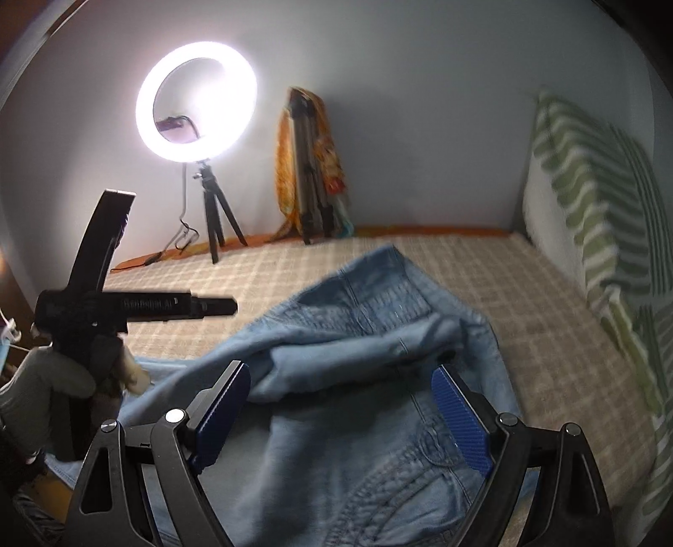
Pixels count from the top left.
Which of the two, the point at <264, 460> or the point at <486, 420>, is further from the camera? Use a full sentence.
Of the pair the point at <264, 460> and the point at <486, 420>, the one farther out is the point at <264, 460>.
What distance separates the point at <366, 293> from the camera? Measure in cm. Use a full sentence.
The point at <366, 293> is at a depth of 32.6 cm.
Give me the difference in range between the point at <467, 154> and the point at <338, 409>, the first being farther. Measure in cm. Use a full sentence.
Measured from the camera, the point at <467, 154> sits behind the point at <338, 409> by 24.4 cm.
Give me the depth of the point at <271, 447>. Measure in cm. Use a full sentence.
Measured from the camera, the point at <271, 447> is 17.9 cm away.
Estimate how far from the lens the point at <399, 280> is. Measure in cm. Use a full sentence.
From the lens, the point at <399, 280> is about 33.0 cm away.
How far is the point at <338, 409> located from the point at <467, 154>? Measure in cm. Use a full sentence.
A string stretched from the point at <338, 409> to the point at <467, 154> would measure 54.7 cm.
